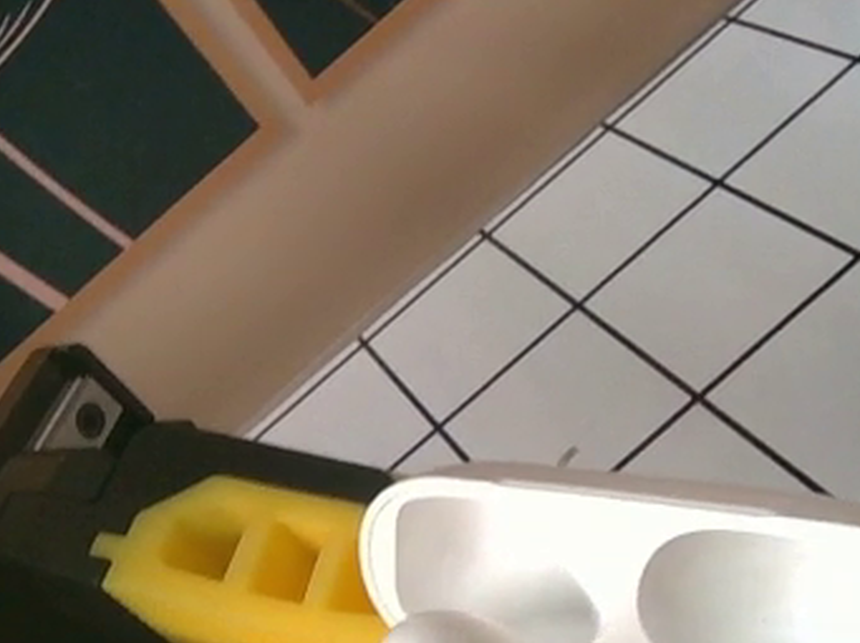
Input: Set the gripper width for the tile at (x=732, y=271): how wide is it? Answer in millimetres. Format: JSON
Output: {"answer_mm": 95}
